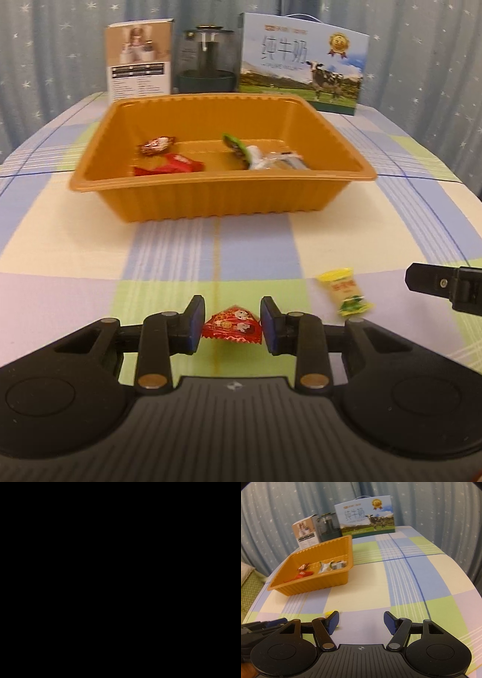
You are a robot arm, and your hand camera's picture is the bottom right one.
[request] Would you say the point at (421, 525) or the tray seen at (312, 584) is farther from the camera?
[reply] the point at (421, 525)
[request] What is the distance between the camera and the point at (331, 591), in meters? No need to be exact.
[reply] 0.29 meters
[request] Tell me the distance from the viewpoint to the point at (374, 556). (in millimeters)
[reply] 373 millimeters
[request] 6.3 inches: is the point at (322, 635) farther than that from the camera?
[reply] nope
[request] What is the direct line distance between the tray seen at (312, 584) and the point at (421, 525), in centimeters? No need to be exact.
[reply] 81 centimeters
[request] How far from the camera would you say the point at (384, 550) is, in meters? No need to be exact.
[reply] 0.39 meters
